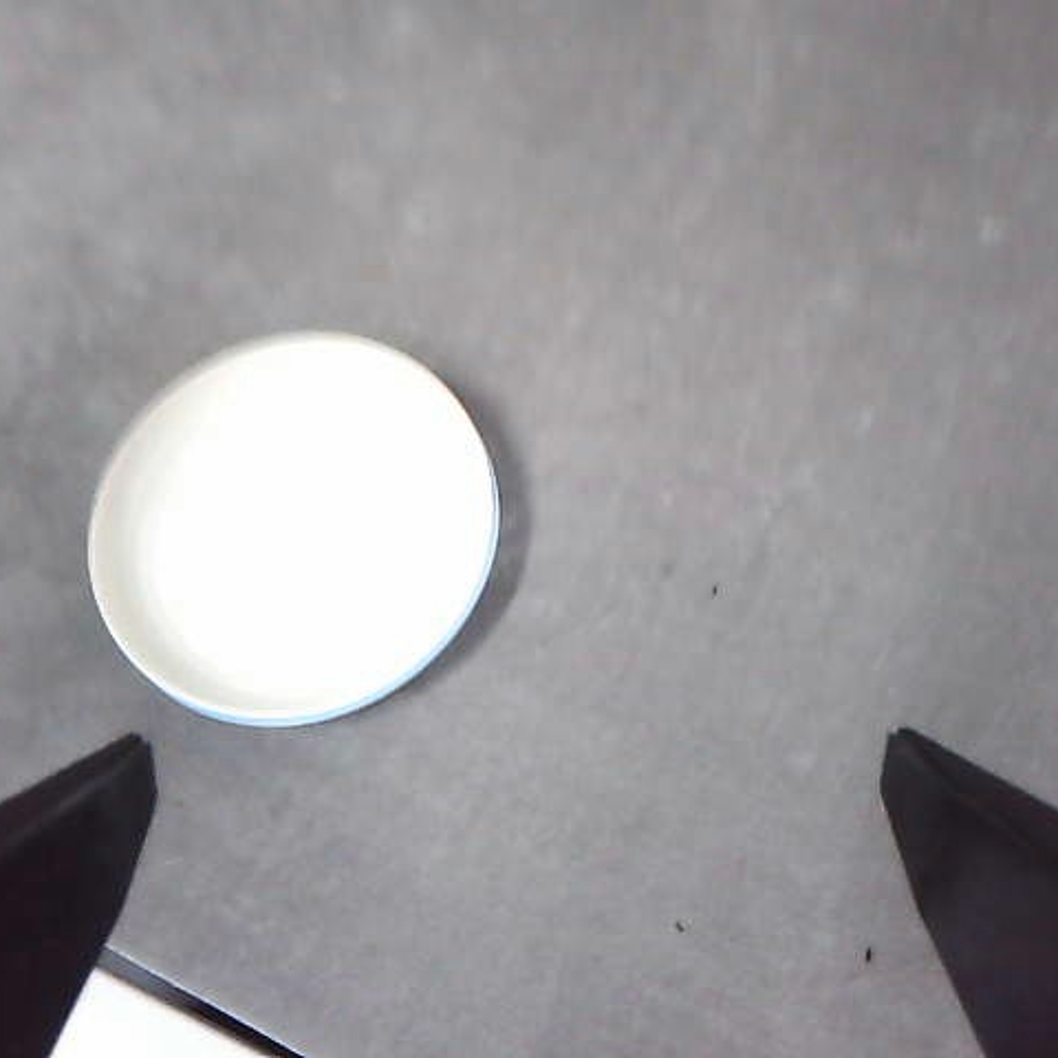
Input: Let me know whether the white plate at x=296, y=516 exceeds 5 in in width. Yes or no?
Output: yes
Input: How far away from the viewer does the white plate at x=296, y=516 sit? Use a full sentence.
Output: Seen from the camera, the white plate at x=296, y=516 lies at a depth of 510 mm.
